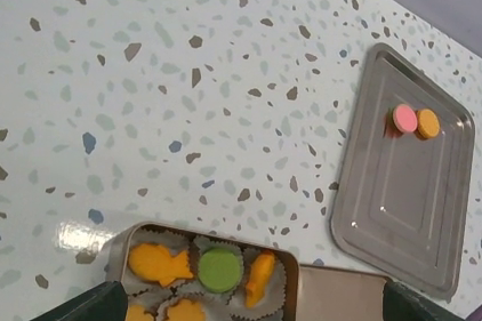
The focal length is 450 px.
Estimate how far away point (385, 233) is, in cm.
63.2
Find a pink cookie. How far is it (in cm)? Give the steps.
Location: (404, 117)
Edges: (400, 104), (409, 131)
Apparent size = sqrt((409 - 400)^2 + (131 - 104)^2) = 28 px
Physical size: about 4.4 cm
Depth = focal length * physical size / apparent size = 450 * 4.4 / 28 = 70.7 cm
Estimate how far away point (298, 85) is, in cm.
59.4
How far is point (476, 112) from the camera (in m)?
0.82
